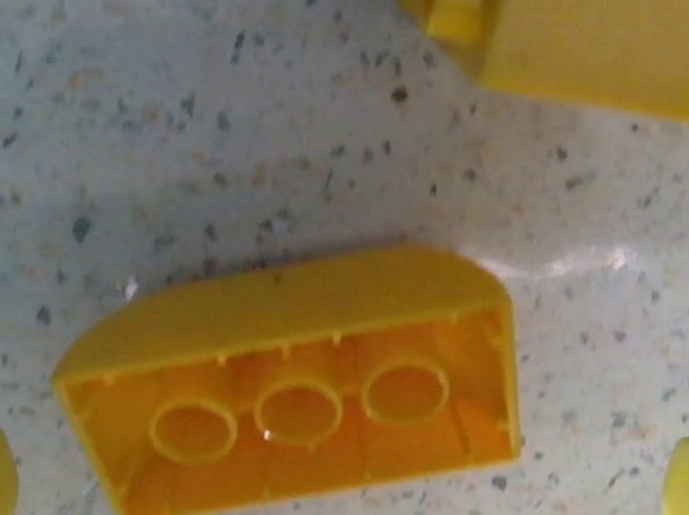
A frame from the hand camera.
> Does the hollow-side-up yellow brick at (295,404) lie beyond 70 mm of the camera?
Yes
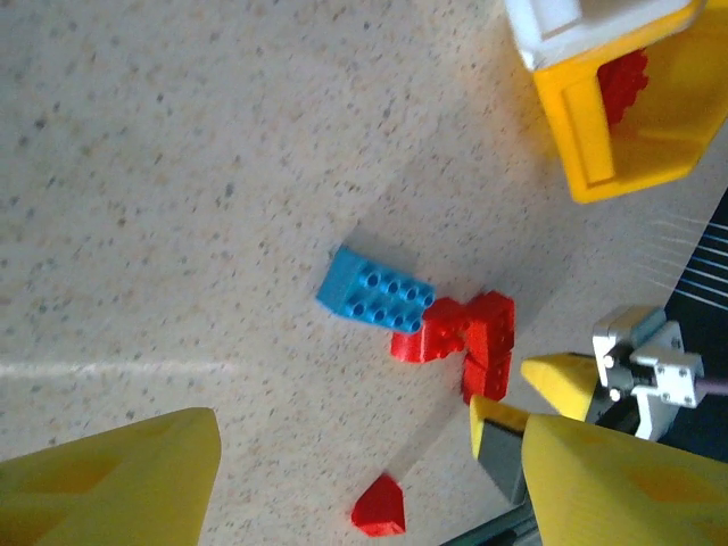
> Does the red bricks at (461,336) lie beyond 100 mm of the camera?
Yes
